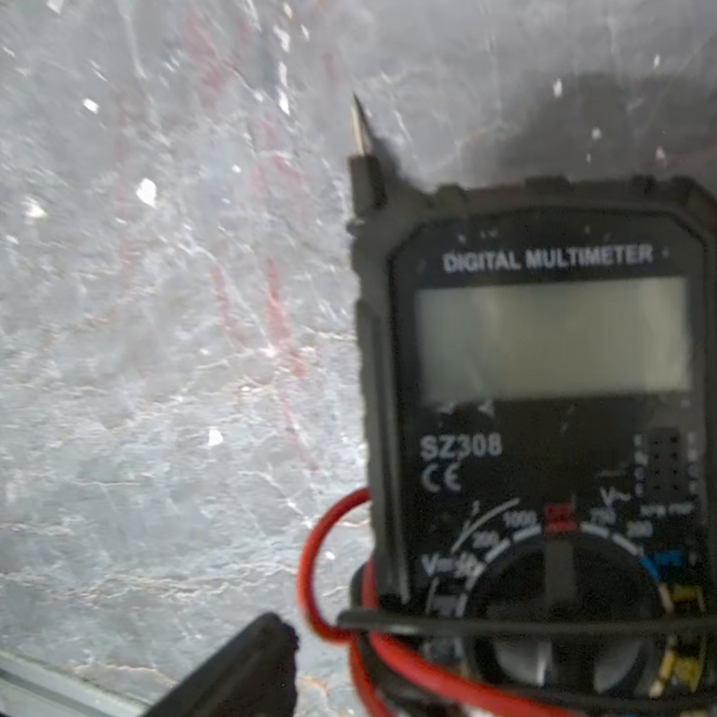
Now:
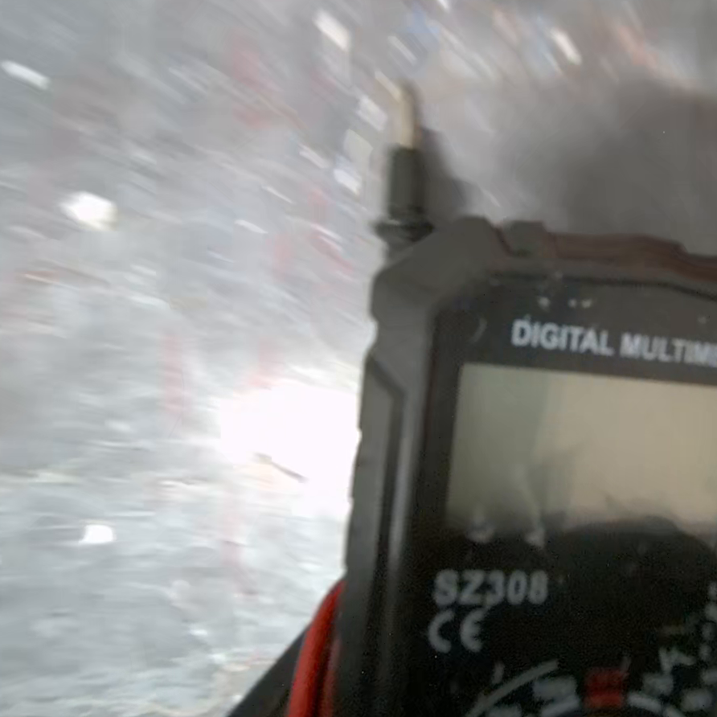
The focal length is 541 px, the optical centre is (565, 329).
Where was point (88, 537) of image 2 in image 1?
[210, 440]
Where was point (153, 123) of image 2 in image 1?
[161, 110]
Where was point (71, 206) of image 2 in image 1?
[138, 193]
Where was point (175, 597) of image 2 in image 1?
[270, 479]
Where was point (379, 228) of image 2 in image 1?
[315, 137]
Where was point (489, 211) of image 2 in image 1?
[387, 91]
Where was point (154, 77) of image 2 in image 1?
[153, 74]
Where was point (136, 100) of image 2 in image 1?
[148, 96]
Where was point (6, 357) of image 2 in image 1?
[135, 316]
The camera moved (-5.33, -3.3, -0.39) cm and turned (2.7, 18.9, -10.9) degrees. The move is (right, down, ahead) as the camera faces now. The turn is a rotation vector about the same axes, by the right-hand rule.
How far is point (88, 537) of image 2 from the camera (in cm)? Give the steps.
Same point in image 1: (210, 440)
Lens distortion: small, but non-square pixels can throw off triangulation
Estimated depth ≈ 12.9 cm
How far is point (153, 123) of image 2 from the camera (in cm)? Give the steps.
Same point in image 1: (161, 110)
Lens distortion: small, but non-square pixels can throw off triangulation
Estimated depth ≈ 11.1 cm
